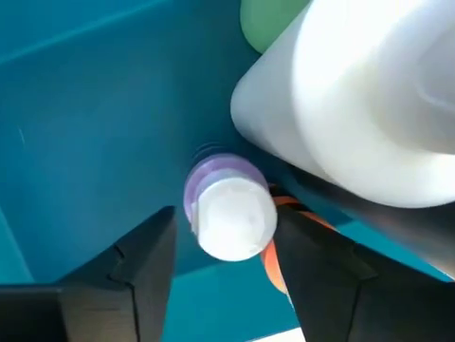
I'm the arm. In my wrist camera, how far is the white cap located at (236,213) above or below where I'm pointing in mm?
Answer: up by 11 mm
